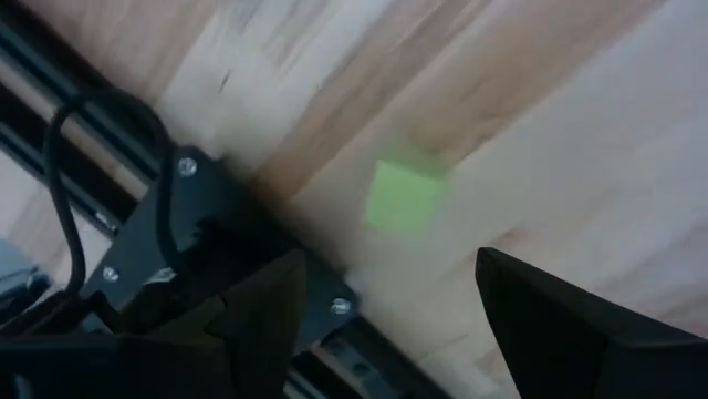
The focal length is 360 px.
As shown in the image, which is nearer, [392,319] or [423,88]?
[423,88]

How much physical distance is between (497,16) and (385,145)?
0.073 meters

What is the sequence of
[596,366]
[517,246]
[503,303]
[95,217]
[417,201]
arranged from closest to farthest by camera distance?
1. [596,366]
2. [503,303]
3. [417,201]
4. [517,246]
5. [95,217]

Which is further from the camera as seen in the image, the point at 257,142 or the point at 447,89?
the point at 257,142

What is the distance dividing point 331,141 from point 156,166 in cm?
9.6

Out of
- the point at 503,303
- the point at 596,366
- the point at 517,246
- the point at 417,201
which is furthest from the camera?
the point at 517,246

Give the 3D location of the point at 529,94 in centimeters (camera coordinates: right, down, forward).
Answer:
(7.5, -4.7, 15.6)

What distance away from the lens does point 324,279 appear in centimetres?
19.2

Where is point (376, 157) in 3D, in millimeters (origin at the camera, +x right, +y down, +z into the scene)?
(10, -23, 183)

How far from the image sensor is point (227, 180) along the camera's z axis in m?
0.183

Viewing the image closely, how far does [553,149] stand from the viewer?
0.163 metres

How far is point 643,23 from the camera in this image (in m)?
0.138

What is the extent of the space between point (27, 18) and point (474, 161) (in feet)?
0.783

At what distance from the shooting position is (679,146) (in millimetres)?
152

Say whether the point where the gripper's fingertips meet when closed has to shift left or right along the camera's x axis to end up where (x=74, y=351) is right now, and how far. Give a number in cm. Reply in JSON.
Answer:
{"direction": "left", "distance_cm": 3.8}

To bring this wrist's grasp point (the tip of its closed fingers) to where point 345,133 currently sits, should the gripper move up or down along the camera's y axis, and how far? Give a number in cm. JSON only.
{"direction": "up", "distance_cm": 5.4}

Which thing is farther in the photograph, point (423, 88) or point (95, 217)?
point (95, 217)

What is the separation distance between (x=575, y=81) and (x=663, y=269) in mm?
106

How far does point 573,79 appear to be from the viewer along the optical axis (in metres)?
0.150

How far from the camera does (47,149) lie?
194 mm

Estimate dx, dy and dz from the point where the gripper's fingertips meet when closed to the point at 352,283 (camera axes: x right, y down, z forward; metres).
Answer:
(-0.013, 0.030, 0.109)

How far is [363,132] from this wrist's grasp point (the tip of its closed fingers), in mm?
88

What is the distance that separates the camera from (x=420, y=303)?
214mm

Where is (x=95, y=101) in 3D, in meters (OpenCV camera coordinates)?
(-0.136, -0.053, 0.184)

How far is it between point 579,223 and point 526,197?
0.029m

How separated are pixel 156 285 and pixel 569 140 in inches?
7.84

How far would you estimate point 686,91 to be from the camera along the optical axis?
5.66 inches
